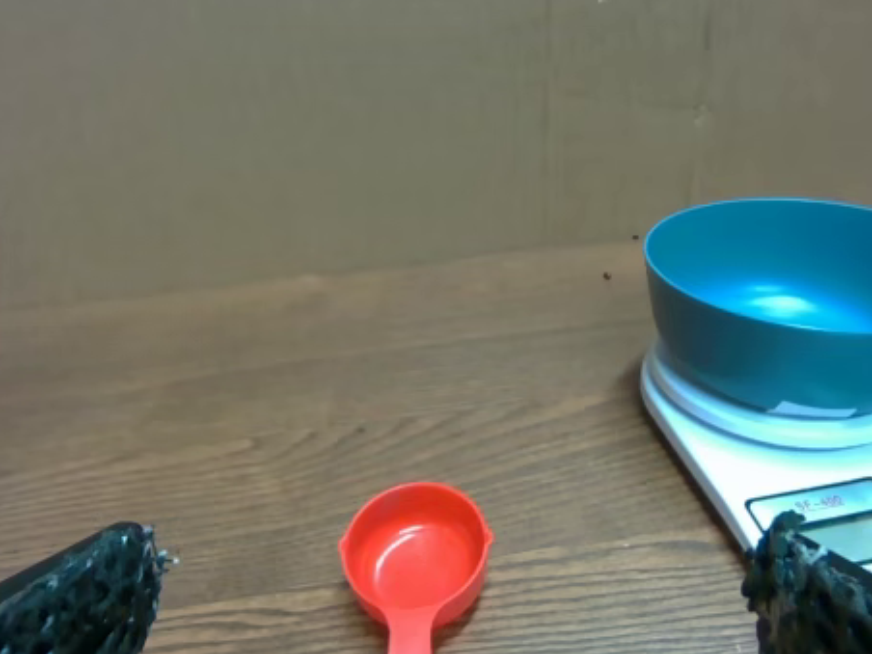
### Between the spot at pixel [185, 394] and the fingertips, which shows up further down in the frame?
the fingertips

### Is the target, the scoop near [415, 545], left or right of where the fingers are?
left

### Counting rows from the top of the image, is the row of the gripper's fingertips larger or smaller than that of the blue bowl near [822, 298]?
larger

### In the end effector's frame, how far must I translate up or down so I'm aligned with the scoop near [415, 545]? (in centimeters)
down: 14.6

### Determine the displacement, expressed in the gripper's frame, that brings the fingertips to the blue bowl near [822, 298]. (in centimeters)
right: 22.6 / down: 7.8 / forward: 29.3

